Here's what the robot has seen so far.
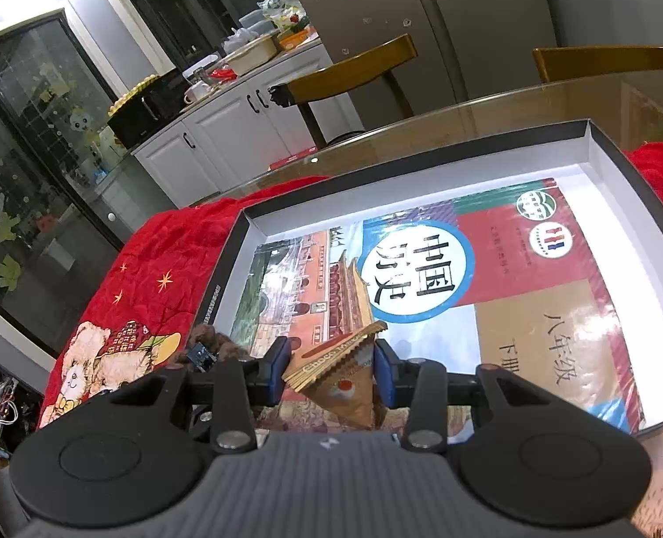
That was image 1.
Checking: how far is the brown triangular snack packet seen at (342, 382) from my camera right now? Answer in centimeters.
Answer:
12.5 centimetres
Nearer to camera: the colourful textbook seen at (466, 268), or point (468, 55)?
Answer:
the colourful textbook seen at (466, 268)
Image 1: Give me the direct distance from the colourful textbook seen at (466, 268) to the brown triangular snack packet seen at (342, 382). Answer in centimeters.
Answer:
11.5 centimetres
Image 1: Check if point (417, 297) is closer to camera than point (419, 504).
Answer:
no
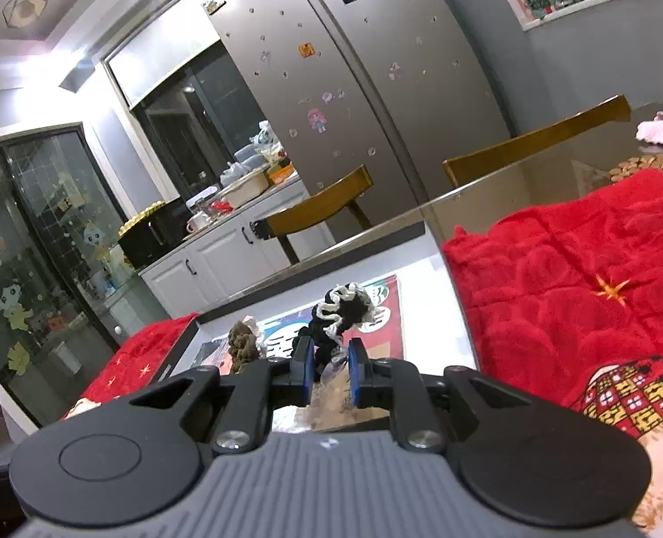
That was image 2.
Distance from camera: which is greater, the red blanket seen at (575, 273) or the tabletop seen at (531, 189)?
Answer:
the tabletop
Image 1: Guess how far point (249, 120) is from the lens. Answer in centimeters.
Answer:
157.4 centimetres
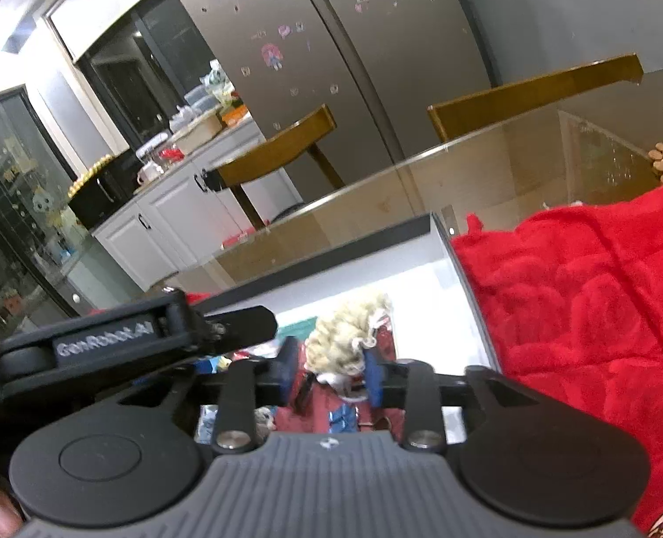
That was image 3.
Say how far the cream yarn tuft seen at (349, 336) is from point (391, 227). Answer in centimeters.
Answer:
7.8 centimetres
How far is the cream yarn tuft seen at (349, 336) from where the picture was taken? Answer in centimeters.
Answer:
17.7 centimetres
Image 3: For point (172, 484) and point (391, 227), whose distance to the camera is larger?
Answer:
point (391, 227)
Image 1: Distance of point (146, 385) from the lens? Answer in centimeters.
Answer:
7.5 centimetres
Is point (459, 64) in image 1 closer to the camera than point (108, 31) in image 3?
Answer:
yes
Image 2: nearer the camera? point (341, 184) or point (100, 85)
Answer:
point (341, 184)
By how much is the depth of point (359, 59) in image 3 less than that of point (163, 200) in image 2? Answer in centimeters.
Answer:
116.7 centimetres
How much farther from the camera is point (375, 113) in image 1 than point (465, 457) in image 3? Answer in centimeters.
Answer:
114.2 centimetres
